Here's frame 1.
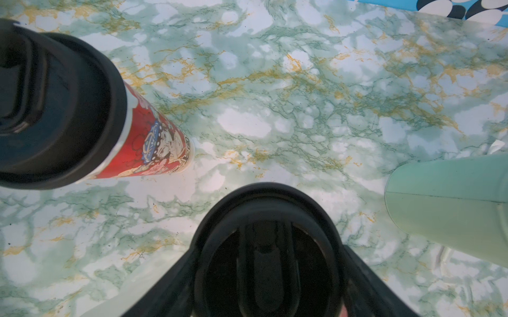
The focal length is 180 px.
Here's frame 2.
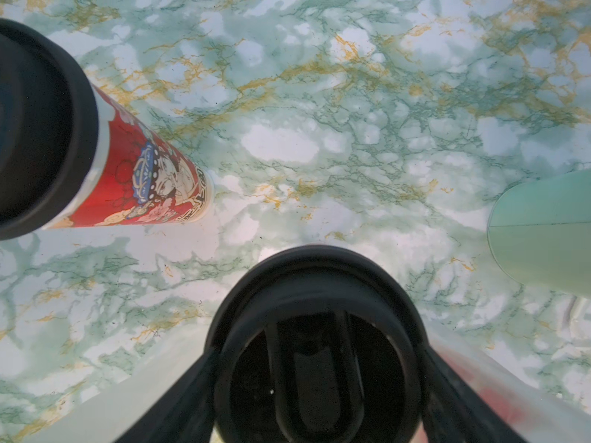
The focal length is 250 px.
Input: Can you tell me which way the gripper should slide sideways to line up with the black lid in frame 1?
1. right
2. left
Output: 2
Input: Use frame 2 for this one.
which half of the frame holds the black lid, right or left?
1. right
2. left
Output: 2
